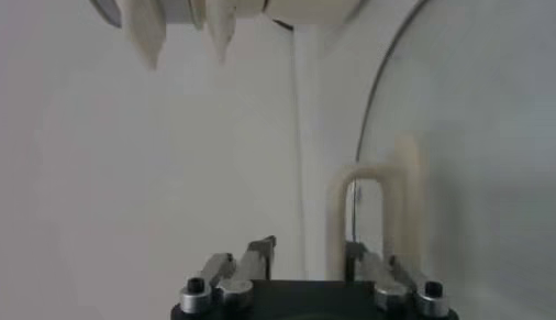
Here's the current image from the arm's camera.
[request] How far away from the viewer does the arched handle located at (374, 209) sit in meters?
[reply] 0.312
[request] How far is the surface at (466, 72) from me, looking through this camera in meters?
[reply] 0.190
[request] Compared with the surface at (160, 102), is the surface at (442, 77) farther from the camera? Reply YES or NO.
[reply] NO.
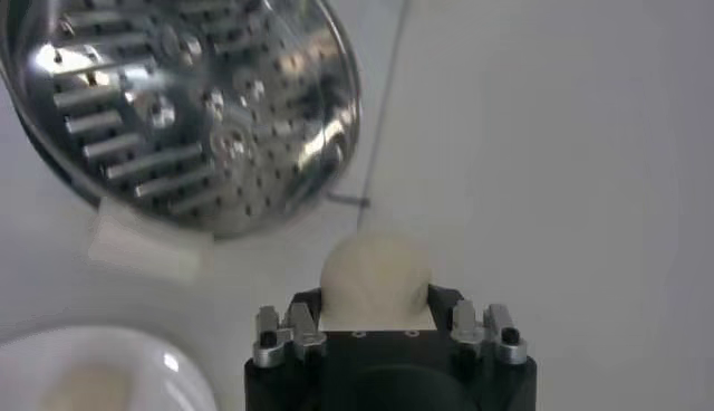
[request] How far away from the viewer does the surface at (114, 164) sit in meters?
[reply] 0.323
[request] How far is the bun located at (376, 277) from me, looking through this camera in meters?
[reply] 0.231
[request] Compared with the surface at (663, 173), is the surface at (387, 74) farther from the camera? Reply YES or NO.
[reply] YES.
